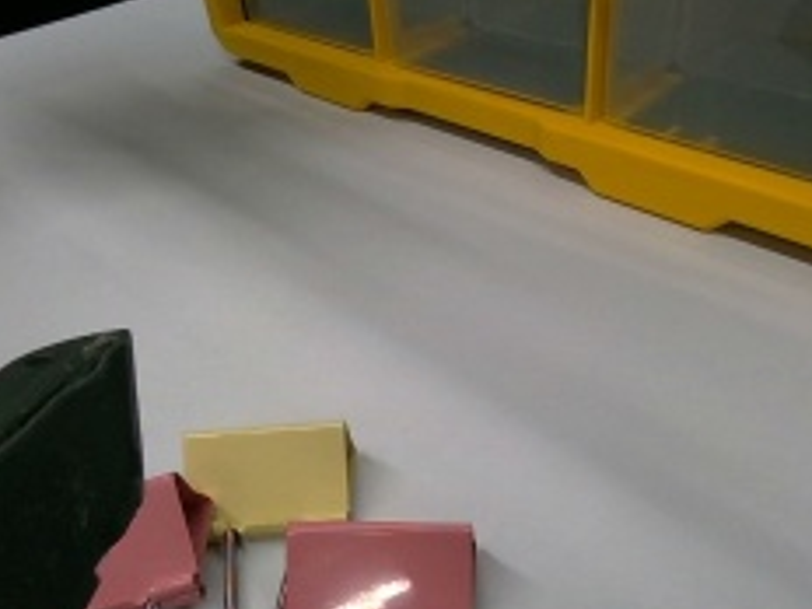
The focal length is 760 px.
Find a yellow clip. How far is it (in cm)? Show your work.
Location: (267, 474)
Opposite edges: (191, 484), (352, 477)
Size in pixels = sqrt((352 - 191)**2 + (484 - 477)**2) = 161 px
Physical size ~ 4.0 cm
Distance from the camera = focal length * physical size / size in pixels = 760 * 4.0 / 161 = 18.9 cm
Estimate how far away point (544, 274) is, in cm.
26.6
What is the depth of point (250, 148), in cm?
36.4
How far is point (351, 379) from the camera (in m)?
0.233
